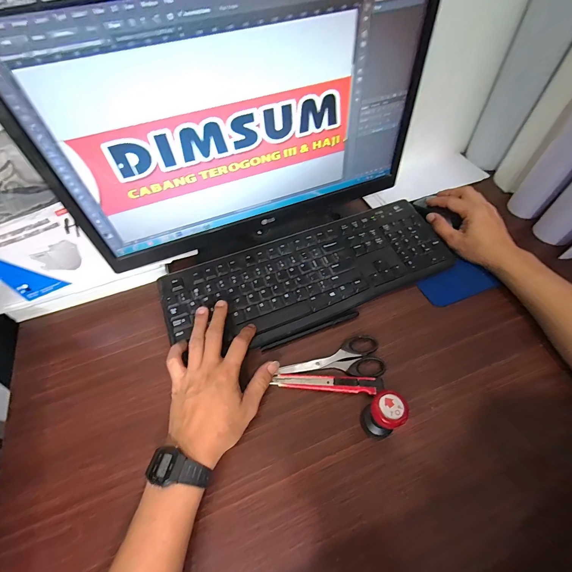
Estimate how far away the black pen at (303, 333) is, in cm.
42.2
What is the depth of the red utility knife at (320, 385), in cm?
37.5
